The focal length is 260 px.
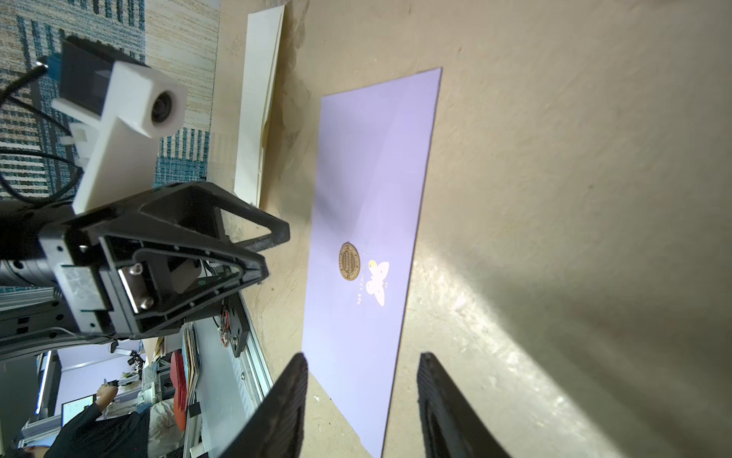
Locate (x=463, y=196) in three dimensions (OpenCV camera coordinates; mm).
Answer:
(47, -13, 119)

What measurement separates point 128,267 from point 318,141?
14.5 centimetres

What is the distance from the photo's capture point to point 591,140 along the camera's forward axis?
0.085 m

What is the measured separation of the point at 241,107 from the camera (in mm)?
358

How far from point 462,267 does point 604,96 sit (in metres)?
0.075

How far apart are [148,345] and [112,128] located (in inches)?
34.65

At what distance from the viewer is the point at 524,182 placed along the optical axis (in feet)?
0.328

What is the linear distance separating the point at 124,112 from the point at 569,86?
0.679 feet

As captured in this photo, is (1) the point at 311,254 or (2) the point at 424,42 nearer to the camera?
(2) the point at 424,42

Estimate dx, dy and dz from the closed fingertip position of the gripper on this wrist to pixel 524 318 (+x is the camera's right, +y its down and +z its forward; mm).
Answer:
(64, -17, 6)

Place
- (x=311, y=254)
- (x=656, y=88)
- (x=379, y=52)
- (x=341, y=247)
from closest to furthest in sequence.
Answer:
1. (x=656, y=88)
2. (x=379, y=52)
3. (x=341, y=247)
4. (x=311, y=254)

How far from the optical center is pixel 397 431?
15.5cm

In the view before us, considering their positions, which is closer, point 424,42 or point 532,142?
point 532,142

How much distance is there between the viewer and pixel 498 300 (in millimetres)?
109

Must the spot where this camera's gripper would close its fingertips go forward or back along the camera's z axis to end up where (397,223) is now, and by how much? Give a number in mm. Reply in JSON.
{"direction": "forward", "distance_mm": 54}

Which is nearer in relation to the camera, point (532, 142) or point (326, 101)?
point (532, 142)

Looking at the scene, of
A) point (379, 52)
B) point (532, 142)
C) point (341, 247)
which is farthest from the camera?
point (341, 247)

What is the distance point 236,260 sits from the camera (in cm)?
15.6

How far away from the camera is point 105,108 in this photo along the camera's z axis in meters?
0.138

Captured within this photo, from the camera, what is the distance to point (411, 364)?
0.478 feet

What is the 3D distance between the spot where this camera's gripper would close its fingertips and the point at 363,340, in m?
0.084

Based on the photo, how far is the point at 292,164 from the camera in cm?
24.9

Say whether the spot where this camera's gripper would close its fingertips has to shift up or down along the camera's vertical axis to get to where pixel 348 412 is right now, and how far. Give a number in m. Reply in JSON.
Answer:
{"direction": "down", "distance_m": 0.078}

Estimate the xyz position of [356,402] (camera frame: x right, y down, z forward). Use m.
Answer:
(-0.003, 0.117, 0.184)

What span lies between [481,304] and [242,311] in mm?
369

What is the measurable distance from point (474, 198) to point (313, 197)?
0.141 meters

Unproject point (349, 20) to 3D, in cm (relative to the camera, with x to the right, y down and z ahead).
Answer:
(-0.9, -13.3, 17.8)
